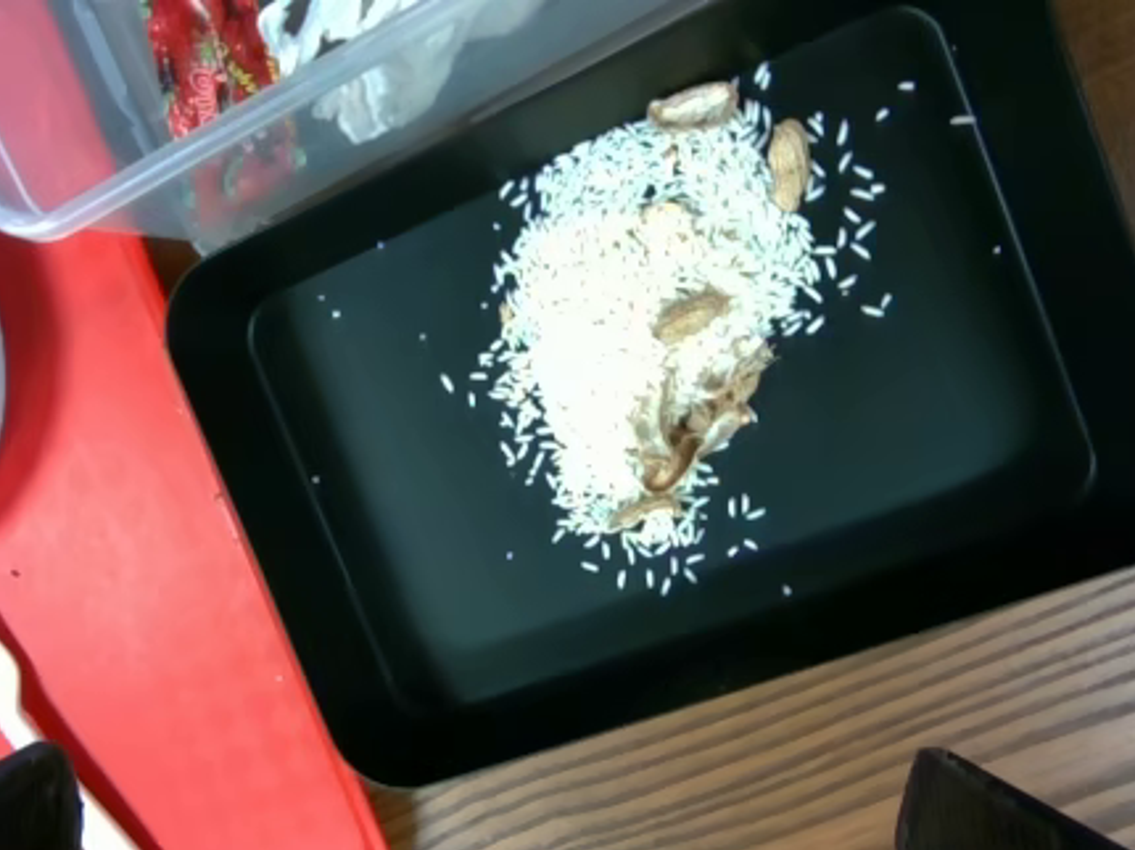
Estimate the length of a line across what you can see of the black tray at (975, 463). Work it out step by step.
Physical span ≈ 27.0 cm
Edges: (246, 530), (1119, 212)
Span in pixels = √((1119 - 246)² + (530 - 212)²) = 929 px
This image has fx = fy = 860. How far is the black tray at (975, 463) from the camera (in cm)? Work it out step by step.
Depth = focal length × physical span / span in pixels = 860 × 27.0 / 929 = 25.0 cm
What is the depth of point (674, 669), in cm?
29.1
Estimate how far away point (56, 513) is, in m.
0.337
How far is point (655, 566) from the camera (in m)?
0.294
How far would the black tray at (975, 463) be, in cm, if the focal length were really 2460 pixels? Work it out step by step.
Depth = focal length × physical span / span in pixels = 2460 × 27.0 / 929 = 71.5 cm
